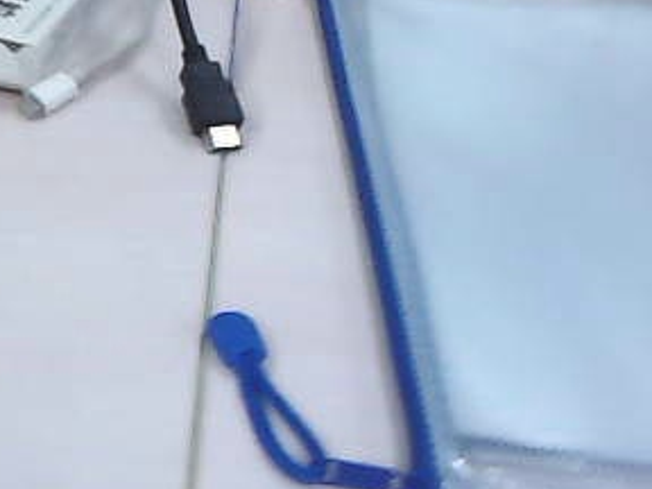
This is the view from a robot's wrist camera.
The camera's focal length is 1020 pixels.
For the point at (481, 379) and the point at (363, 62), which is farther from the camera?

the point at (363, 62)

what is distance of the point at (48, 426) to the camera
I need it in mm. Roughly is fine.

272 millimetres

From where this photo was taken, how far away is the point at (607, 84)? I need it in mm. Roughly is fine.

482 millimetres

Tell me the distance between the camera and the point at (123, 447). I need it in mm. Roughly is fine.

271 millimetres

is the point at (136, 204) closer than 200 millimetres to the camera

no

Quick one: depth of the point at (456, 75)? I need it in mm. Roughly is fine.

468 millimetres

What's the length of the vector from the point at (481, 379) to the point at (456, 75)? I need it in mm. Roughly is fine.

193 millimetres

